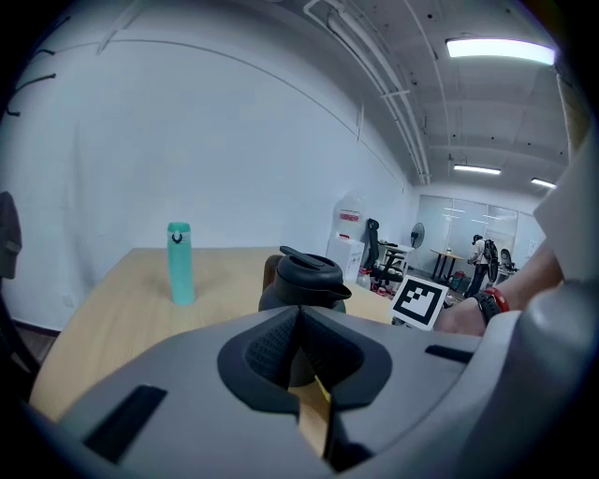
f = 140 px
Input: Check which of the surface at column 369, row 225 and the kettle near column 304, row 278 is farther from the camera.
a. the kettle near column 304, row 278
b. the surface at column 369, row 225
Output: b
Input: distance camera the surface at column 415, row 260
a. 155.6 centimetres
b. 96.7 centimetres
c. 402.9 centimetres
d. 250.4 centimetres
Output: c
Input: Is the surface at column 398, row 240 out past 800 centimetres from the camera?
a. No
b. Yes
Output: a
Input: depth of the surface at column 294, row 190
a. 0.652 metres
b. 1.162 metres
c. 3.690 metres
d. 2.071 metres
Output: b
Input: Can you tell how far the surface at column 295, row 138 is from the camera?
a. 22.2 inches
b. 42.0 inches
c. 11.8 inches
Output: b
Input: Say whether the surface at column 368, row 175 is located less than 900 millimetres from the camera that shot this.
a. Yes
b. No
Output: b
